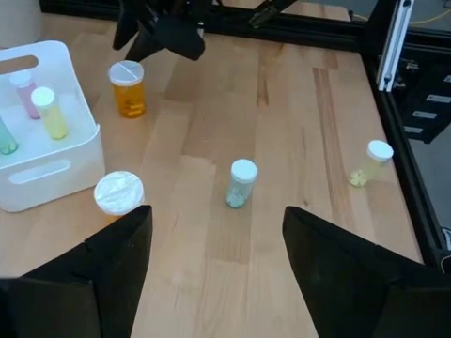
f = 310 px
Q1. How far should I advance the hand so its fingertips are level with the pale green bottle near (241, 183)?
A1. Approx. 0.193 m

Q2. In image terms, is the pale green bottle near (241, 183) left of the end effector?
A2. No

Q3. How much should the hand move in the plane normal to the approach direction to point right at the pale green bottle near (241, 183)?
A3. Right 0.042 m, then down 0.062 m

